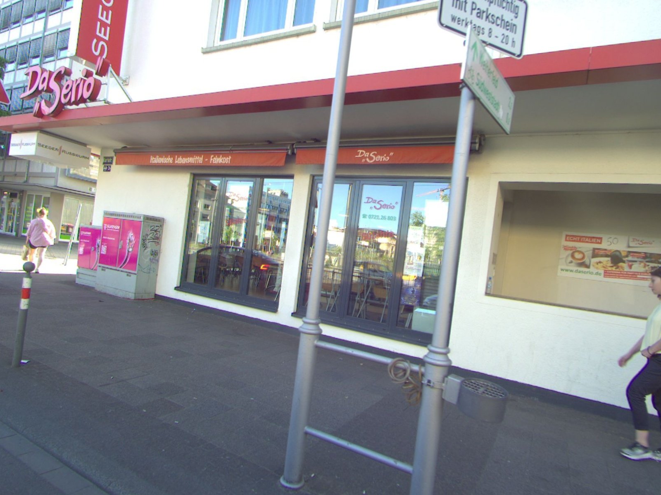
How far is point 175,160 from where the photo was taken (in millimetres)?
8238

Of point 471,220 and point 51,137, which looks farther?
point 51,137

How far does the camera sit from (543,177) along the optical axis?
5.30m

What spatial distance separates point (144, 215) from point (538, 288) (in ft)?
27.0

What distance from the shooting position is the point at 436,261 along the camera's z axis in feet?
19.7

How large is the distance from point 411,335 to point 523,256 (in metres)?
2.74

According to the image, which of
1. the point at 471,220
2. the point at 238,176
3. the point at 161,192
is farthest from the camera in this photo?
the point at 161,192

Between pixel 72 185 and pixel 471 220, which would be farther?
pixel 72 185

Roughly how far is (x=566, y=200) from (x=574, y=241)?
689 mm

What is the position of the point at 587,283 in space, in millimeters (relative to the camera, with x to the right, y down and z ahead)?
(4200, 569, 6649)

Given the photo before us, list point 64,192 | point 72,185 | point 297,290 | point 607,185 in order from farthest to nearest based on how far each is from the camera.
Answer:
point 72,185 > point 64,192 > point 297,290 > point 607,185

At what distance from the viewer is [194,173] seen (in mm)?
8565

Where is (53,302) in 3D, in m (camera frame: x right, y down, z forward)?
(-4.90, 0.95, 7.18)

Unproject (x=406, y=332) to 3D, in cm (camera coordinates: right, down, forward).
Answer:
(114, 123, 609)

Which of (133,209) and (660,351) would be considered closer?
(660,351)

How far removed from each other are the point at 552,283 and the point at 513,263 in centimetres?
69

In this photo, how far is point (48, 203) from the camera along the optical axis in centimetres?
2510

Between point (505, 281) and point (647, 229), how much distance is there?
2.21 metres

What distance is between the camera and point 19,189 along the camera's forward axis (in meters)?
25.7

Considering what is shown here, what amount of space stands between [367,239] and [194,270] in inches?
169

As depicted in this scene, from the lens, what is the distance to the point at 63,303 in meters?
7.25

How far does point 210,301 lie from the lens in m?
8.04

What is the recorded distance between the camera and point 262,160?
7118 millimetres
